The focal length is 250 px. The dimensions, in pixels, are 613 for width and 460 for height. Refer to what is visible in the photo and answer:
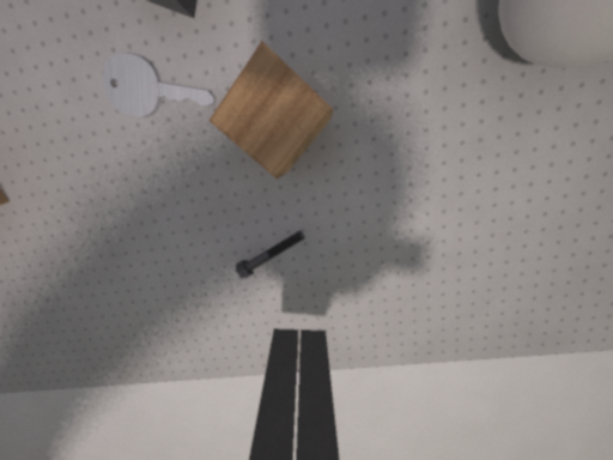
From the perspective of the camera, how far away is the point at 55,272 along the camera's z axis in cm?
15.9

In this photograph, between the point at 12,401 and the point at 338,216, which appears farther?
the point at 12,401

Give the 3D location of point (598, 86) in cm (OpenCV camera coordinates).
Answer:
(13.0, -6.4, 11.2)

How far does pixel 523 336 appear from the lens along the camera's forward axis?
15.2cm

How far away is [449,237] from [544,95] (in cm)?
7.6

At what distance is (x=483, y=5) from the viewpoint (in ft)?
0.345

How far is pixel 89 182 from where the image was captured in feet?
0.457

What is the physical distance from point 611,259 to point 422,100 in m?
0.135

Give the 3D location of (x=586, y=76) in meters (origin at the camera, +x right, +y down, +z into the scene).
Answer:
(0.124, -0.068, 0.111)

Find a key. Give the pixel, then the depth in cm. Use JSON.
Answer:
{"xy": [143, 86], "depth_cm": 12.0}

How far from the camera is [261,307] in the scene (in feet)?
0.516

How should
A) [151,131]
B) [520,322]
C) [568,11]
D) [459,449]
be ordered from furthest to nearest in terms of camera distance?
[459,449], [520,322], [151,131], [568,11]

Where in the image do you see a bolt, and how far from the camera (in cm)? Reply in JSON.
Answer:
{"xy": [248, 266], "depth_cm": 14.1}

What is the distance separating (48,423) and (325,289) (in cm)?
26.2

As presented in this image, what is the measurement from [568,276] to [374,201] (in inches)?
4.60

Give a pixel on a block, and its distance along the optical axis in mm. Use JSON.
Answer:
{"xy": [271, 113], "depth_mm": 92}

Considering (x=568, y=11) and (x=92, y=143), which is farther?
(x=92, y=143)

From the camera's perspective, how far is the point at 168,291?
0.158 meters

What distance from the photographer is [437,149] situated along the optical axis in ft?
0.404

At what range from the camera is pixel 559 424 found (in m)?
0.174
